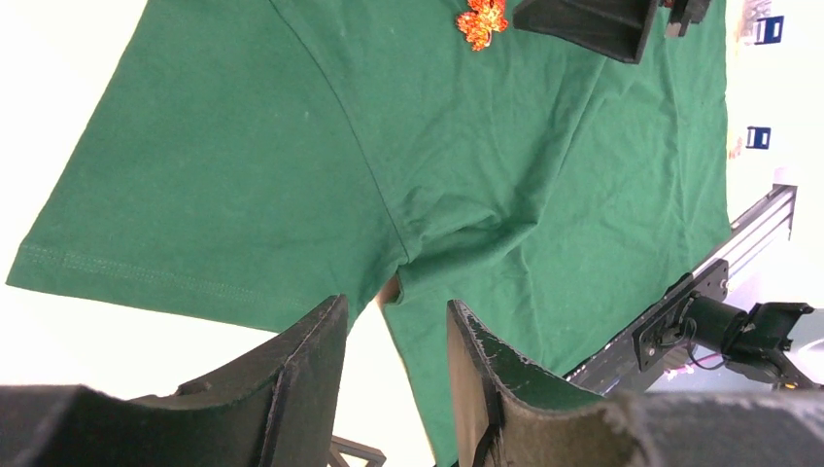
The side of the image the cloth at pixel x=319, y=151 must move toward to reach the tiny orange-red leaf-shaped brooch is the right.
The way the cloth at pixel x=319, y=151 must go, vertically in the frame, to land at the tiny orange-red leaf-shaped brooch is up.
